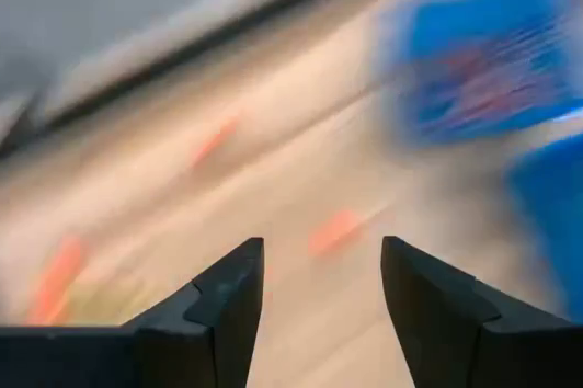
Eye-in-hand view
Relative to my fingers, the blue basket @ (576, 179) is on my right.
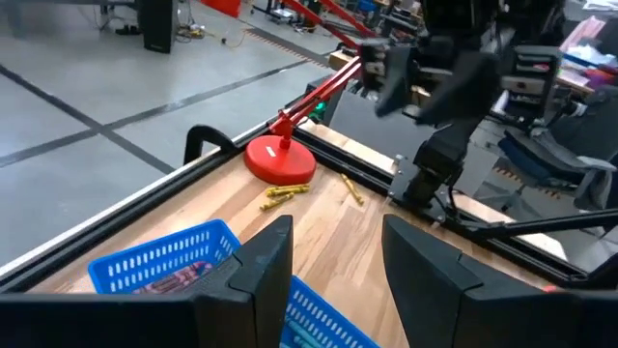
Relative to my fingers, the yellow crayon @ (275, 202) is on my left.
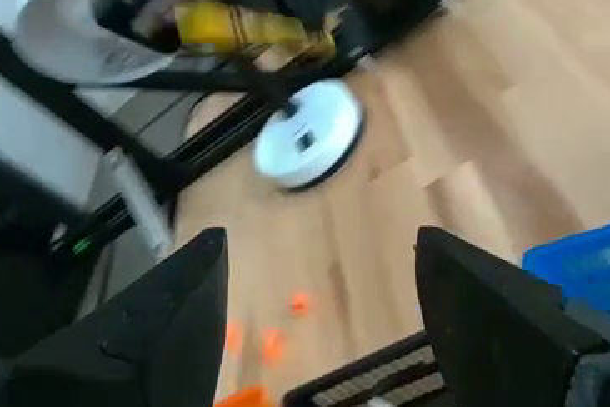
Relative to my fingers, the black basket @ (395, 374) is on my right.
